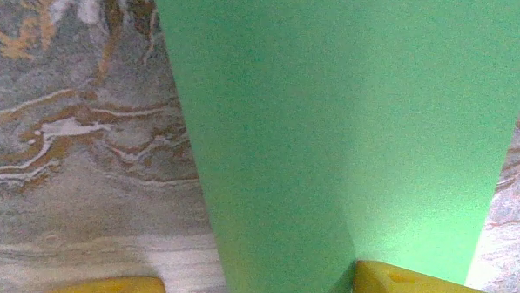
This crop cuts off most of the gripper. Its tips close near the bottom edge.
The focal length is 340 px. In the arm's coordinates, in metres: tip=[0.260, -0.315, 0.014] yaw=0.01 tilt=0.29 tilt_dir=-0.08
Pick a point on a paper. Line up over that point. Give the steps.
Paper: at (328, 99)
Spot straight below the gripper: (250, 280)
Gap right in the image ≈ 0.016 m
Gap up in the image ≈ 0.051 m
Image right, in the arm's axes = (cos(yaw), sin(yaw)) = (cos(0.01), sin(0.01)) = (1.000, 0.010)
Image up, in the arm's axes = (-sin(yaw), cos(yaw)) = (-0.010, 1.000)
Move = gap right × image right + gap up × image up = 0.016 × (1.000, 0.010) + 0.051 × (-0.010, 1.000) = (0.015, 0.051) m
New position = tip + move = (0.260, -0.315) + (0.015, 0.051) = (0.275, -0.264) m
Length of the move = √(0.015² + 0.051²) = 0.053 m
Lined up already (within 0.02 m)? 0.053 ≥ 0.02, so no
